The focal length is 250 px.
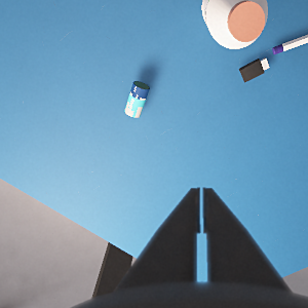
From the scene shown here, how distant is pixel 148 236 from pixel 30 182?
0.277 m

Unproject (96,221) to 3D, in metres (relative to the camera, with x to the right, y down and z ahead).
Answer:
(-0.128, 0.153, 0.599)

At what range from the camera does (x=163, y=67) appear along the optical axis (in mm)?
393

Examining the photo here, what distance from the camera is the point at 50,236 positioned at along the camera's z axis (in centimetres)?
200.1

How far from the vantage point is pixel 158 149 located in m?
0.474

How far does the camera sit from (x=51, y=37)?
392 millimetres

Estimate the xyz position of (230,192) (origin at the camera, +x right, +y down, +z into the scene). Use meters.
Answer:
(0.161, 0.081, 0.514)

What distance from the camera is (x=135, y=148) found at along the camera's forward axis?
479 millimetres

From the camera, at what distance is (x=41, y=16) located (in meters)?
0.379

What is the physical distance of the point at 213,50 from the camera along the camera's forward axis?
1.213ft

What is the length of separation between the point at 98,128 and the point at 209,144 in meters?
0.195

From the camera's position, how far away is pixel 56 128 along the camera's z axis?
18.62 inches
